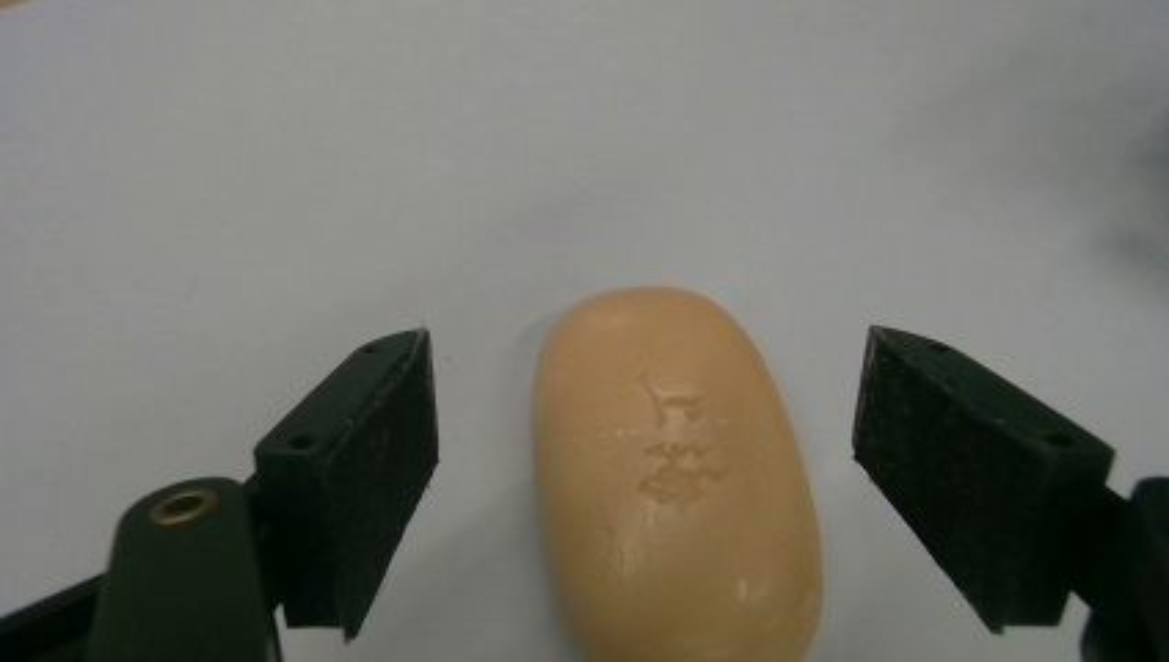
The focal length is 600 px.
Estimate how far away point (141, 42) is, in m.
0.24
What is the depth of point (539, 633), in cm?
12.6
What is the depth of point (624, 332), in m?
0.14
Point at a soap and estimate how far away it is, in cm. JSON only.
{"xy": [671, 478], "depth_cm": 11.9}
